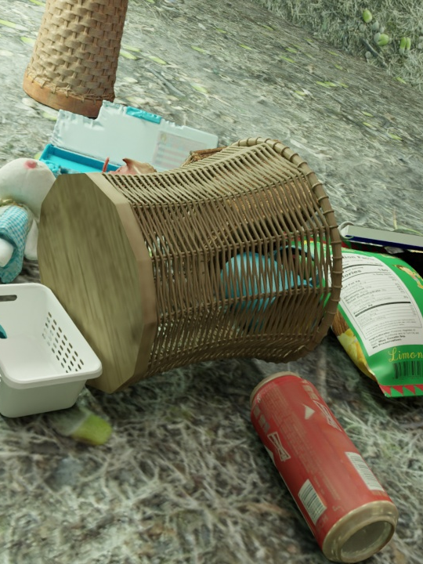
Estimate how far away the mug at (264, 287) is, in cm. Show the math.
Endpoints: (229, 302), (301, 249)
Actual size ≈ 10.1 cm
Size in pixels = sqrt((301 - 229)^2 + (302 - 249)^2) = 89 px
Focal length ≈ 720 px
Depth = focal length * actual size / size in pixels = 720 * 10.1 / 89 = 81.7 cm
